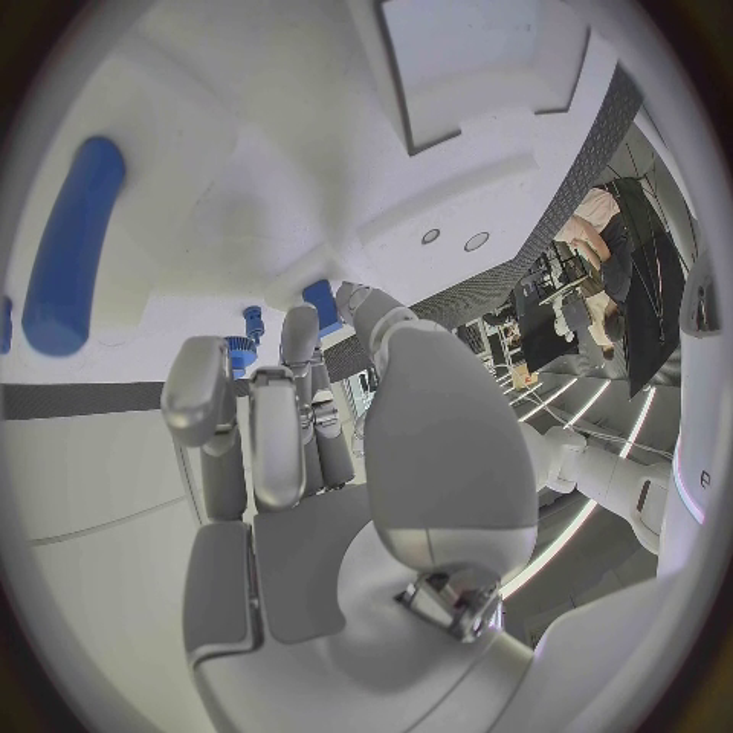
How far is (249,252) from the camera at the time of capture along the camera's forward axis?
0.297 ft

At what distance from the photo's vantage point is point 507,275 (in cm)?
27.8

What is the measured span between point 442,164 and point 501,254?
0.153 metres

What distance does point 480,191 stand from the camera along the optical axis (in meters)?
0.088

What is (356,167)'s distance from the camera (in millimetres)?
70

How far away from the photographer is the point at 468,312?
43.2 centimetres

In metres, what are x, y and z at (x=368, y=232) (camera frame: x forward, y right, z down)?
(0.105, 0.005, -0.060)

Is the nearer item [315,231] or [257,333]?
[315,231]

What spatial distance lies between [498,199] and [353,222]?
0.307 ft

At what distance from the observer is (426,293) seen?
217mm

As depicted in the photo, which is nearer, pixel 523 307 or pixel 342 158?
pixel 342 158

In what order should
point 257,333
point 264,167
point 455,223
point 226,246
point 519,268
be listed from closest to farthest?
point 264,167, point 226,246, point 455,223, point 257,333, point 519,268

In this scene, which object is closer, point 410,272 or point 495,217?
point 495,217

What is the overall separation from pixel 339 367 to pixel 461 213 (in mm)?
388

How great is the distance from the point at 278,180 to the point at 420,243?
0.091 metres

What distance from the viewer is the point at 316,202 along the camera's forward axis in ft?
0.264

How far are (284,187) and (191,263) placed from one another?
0.181 feet

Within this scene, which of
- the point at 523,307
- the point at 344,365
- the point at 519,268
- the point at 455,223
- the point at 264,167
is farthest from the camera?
the point at 523,307

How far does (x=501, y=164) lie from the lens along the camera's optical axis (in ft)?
0.250

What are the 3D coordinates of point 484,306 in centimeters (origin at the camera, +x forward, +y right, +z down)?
(42.6, 29.6, -11.6)

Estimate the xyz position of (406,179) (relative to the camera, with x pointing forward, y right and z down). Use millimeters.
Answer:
(81, 22, -72)

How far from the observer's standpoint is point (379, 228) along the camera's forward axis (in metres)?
0.103
